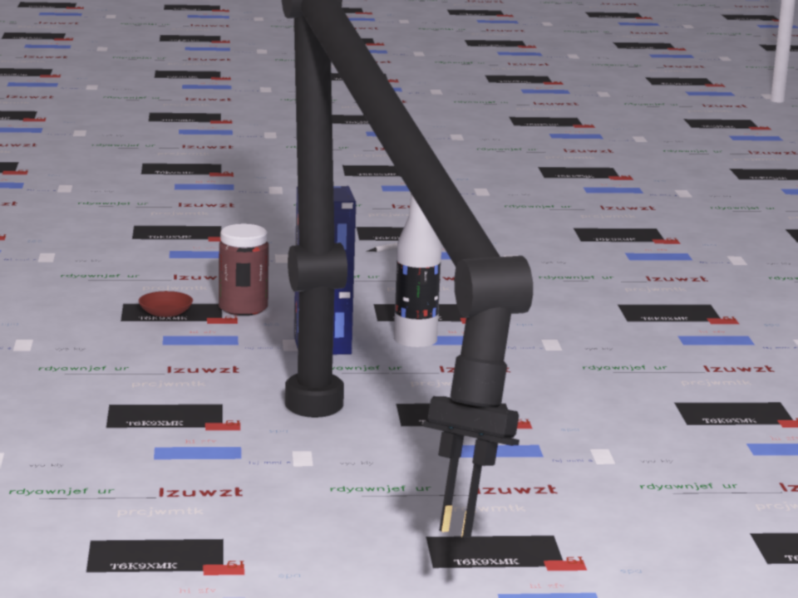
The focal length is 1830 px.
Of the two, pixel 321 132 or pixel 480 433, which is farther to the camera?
pixel 321 132

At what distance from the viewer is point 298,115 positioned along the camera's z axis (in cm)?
218.3

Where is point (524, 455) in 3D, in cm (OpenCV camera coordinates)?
(14.9, 18.7, 218.2)

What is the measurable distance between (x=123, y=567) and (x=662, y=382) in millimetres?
835

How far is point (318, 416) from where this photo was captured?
2261mm

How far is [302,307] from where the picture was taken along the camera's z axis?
2233mm

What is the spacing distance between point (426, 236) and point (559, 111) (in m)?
1.355

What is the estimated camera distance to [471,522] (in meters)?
1.765

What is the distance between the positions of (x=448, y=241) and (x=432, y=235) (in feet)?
2.144

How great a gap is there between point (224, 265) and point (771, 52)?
2.176 m

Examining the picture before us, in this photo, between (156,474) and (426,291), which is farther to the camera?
(426,291)

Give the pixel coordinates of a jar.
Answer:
[243, 270]

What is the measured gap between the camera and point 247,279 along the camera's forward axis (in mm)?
2558

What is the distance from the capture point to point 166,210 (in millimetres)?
3026

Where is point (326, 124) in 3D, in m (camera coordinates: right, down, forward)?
(-0.087, -0.207, 2.182)

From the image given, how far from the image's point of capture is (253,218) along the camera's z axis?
3.005 metres

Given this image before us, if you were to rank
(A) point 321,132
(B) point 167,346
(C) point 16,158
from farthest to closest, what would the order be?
(C) point 16,158 > (B) point 167,346 > (A) point 321,132

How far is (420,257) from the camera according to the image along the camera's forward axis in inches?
96.53
